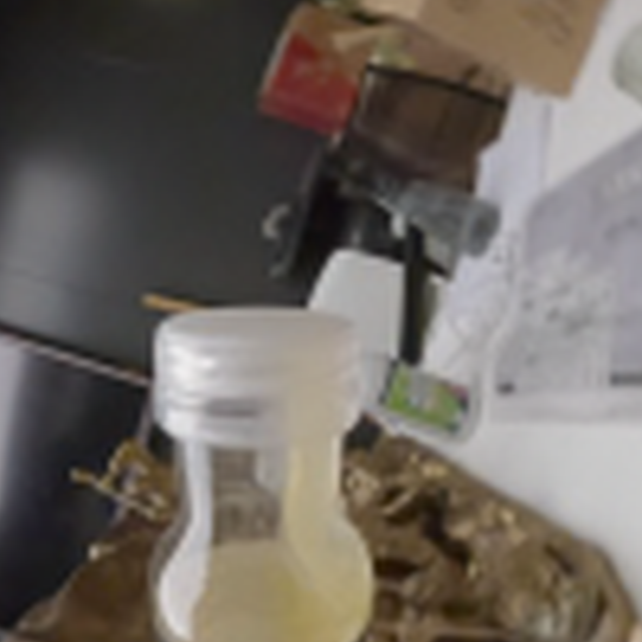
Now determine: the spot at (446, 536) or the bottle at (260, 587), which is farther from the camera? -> The spot at (446, 536), it's more distant.
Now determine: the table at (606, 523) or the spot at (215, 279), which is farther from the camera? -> The spot at (215, 279), it's more distant.
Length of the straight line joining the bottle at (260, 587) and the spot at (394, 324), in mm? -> Close to 1458 millimeters.
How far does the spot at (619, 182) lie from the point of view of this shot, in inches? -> Close to 17.9 inches.
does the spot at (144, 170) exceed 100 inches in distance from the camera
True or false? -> false
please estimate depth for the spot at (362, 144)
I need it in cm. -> The camera is 174.5 centimeters from the spot at (362, 144).
